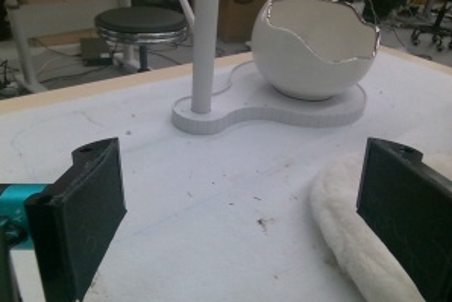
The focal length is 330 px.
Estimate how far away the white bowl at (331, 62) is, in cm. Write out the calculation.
Physical size ≈ 12.4 cm
Edge pixels: (258, 16), (362, 74)
Size in pixels = √((362 − 258)² + (74 − 16)²) = 119 px
Distance from the camera = focal length × physical size / size in pixels = 330 × 12.4 / 119 = 34.4 cm
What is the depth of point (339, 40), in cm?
38.2
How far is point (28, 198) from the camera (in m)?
0.07
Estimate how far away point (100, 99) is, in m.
0.37
